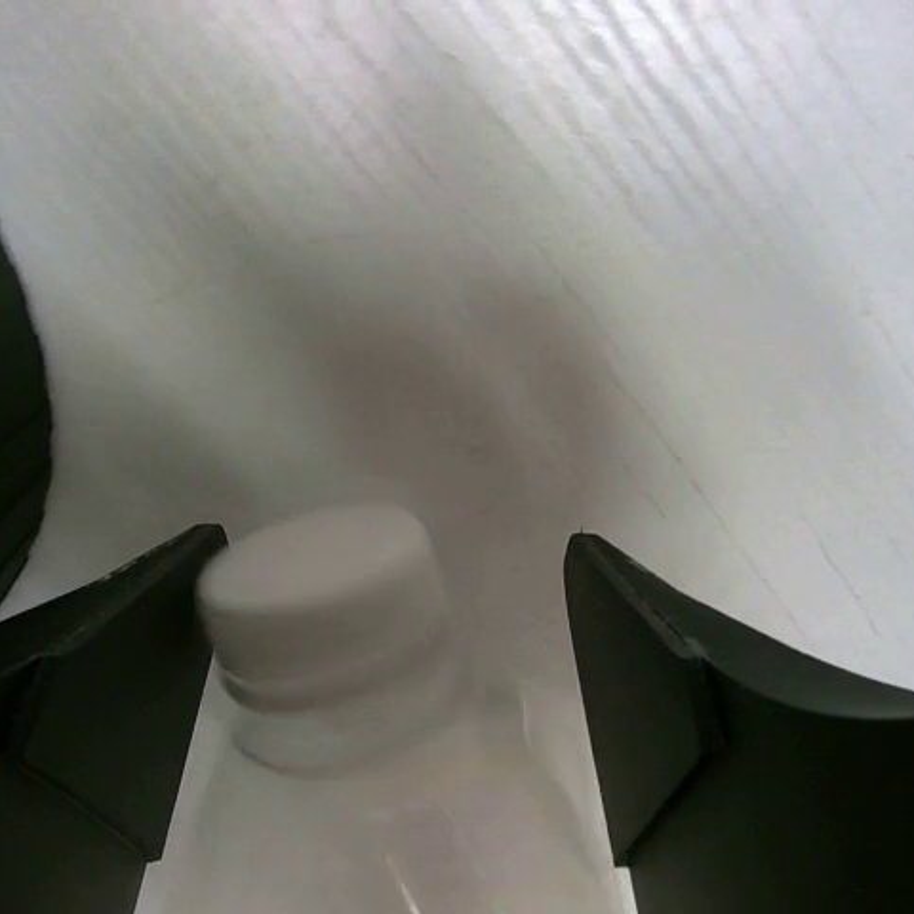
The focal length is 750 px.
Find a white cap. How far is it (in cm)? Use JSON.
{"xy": [324, 600], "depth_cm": 13.6}
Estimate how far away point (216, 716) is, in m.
0.162
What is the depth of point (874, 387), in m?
0.139
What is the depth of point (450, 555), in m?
0.160
